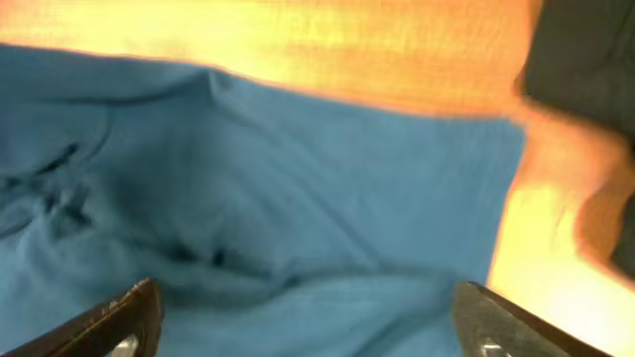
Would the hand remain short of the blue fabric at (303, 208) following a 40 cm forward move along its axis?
No.
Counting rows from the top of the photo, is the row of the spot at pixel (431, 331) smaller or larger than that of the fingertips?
Larger.
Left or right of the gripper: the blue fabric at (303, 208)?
Left.
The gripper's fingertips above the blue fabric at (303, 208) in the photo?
No.
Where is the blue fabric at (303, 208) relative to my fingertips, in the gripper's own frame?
1.1 cm to the left / 7.0 cm down / 17.3 cm forward.
